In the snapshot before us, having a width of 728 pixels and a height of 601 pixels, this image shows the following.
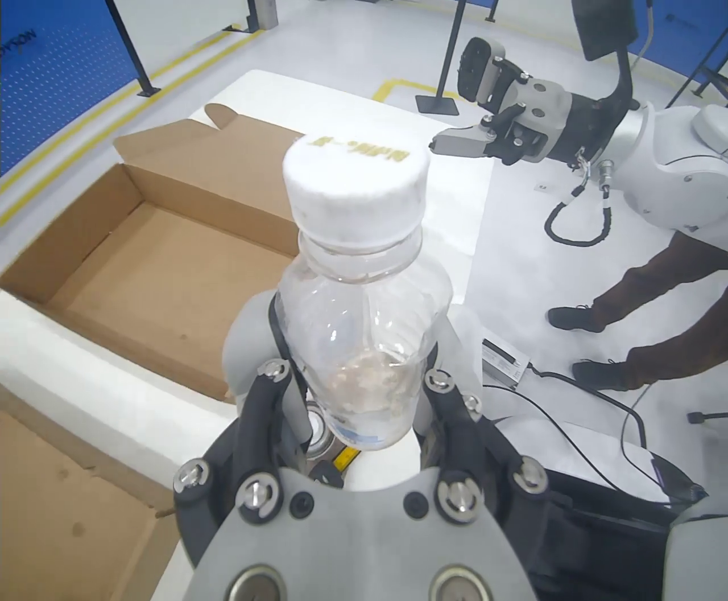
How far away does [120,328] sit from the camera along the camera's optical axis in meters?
0.320

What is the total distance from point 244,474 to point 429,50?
11.862ft

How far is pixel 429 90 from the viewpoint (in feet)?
6.962

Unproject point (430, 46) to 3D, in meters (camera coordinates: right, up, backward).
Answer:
(0.721, 2.622, -2.541)

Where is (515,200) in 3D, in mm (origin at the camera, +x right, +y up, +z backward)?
(879, 625, -1491)

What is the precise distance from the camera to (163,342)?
0.318 metres

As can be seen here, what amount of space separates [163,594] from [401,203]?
1.222 feet

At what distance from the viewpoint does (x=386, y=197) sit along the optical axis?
0.205 ft

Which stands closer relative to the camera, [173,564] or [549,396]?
[173,564]

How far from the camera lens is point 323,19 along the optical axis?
2.679 m

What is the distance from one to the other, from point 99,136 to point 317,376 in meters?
2.576

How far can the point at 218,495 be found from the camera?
6.8 cm

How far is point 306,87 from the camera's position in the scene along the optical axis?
59.5 cm

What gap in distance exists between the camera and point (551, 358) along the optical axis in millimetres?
1087

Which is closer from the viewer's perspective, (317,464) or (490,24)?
(317,464)

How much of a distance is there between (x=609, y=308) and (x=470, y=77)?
1.147 meters

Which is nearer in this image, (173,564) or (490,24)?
(173,564)

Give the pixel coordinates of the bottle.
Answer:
(358, 272)

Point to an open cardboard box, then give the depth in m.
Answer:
(143,272), 0.355 m
